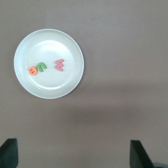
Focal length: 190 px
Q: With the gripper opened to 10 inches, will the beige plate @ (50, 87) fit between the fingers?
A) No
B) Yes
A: B
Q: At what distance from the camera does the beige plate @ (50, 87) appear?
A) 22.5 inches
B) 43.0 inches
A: A
